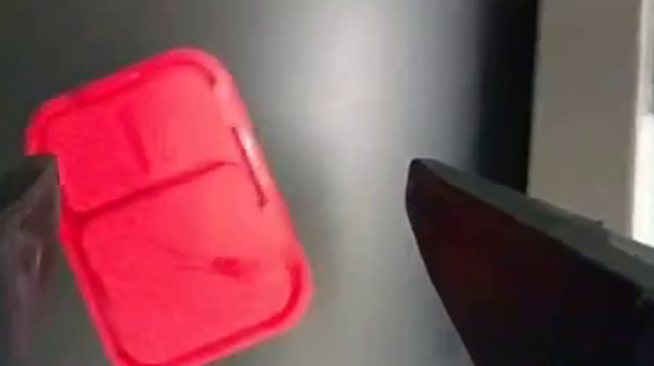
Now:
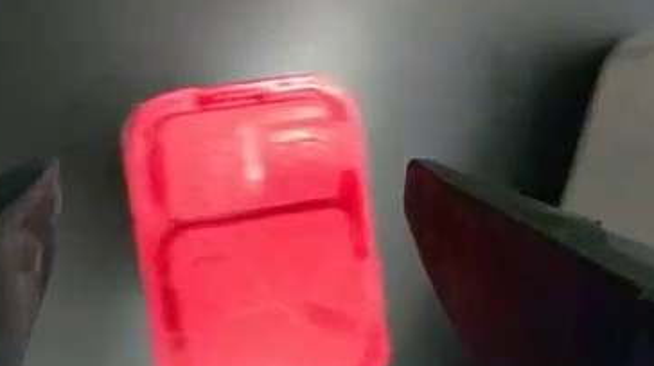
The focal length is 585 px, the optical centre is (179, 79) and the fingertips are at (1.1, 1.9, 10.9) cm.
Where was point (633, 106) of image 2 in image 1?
out of view
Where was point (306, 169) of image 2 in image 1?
[190, 136]
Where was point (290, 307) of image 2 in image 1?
[205, 265]
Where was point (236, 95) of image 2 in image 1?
[112, 85]
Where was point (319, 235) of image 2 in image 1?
[217, 193]
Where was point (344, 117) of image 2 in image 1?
[214, 80]
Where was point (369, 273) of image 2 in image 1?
[273, 218]
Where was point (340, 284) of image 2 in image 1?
[247, 234]
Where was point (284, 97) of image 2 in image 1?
[156, 76]
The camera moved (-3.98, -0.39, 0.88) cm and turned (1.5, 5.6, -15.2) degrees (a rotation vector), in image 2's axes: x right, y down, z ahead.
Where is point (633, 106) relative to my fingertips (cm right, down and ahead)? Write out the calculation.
In image 1: out of view, so can't triangulate
Estimated depth: about 20.0 cm
Right of the camera: about 15.8 cm
Down from the camera: about 0.9 cm
From the fingertips = (right, down, depth) - fingertips = (15.8, 0.9, 20.0) - (1.1, 1.9, 10.9) = (14.7, -1.0, 9.1) cm
If I closed now, would that point be between the fingertips? no
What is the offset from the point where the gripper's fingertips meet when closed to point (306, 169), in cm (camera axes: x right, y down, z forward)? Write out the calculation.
In image 1: (190, 136)
Lens distortion: small
Without the rotation = (190, 136) rotated by (-1.5, -5.6, 15.2) degrees = (116, 145)
Shift in x = 116 - 306 = -190 px
Pixels from centre = 116 - 179 = -63 px
Depth = (focal length * move right - pixels from centre * move ahead) / shift = (585 * (-3.98) - (-63) * 0.88) / (-190) = (-2328.3 - (-55.44)) / (-190) = -2272.86 / (-190) = 12.0 cm
Right of the camera = (x - centre x) * depth / focal length = (306 - 179) * 12.0 / 585 = 2.6 cm
Down from the camera = (y - centre y) * depth / focal length = (169 - 79) * 12.0 / 585 = 1.8 cm
From the fingertips = (right, down, depth) - fingertips = (2.6, 1.8, 12.0) - (1.1, 1.9, 10.9) = (1.5, -0.1, 1.1) cm
If I closed now, would that point be between the fingertips? maybe
